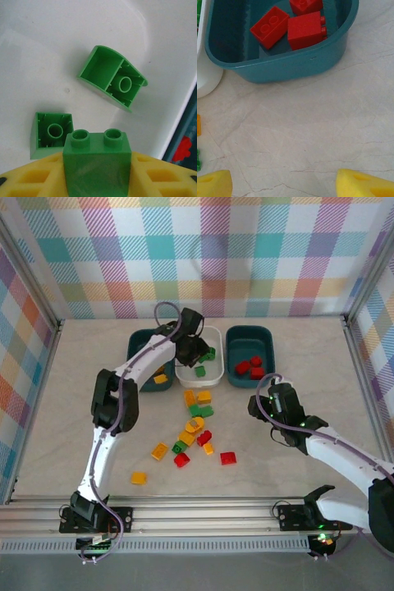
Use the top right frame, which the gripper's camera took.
The teal tub at pixel (282, 69) — how far ahead of the fingertips along the approach axis?
(A) 7.9 inches
(B) 2.8 inches
(C) 13.4 inches
(D) 4.7 inches
Answer: D
Which direction, up or down in its own view, must the hand go to point right at the teal tub at pixel (282, 69)?
(A) up
(B) down
Answer: A
